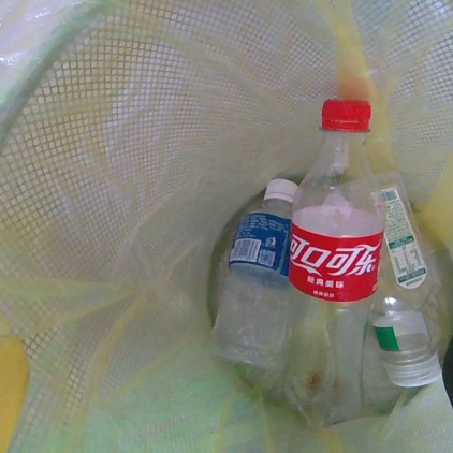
Question: Reading the photo right to left like a line of Arabic text, do you come to the yellow liner at 106,152 after or before the photo's centre?
Answer: after

Question: If I exchange the positions of the red-labelled bottle at 336,253 and the yellow liner at 106,152, which way does the yellow liner at 106,152 travel in this photo, left or right?
Answer: right

Question: Suppose the picture is rotated 270 degrees clockwise. Is the red-labelled bottle at 336,253 then in the bottom or top half?
Answer: top

Question: If rows were numbered upward starting from the bottom edge, which of the red-labelled bottle at 336,253 or the yellow liner at 106,152 would be in a lower-numbered row?
Answer: the red-labelled bottle

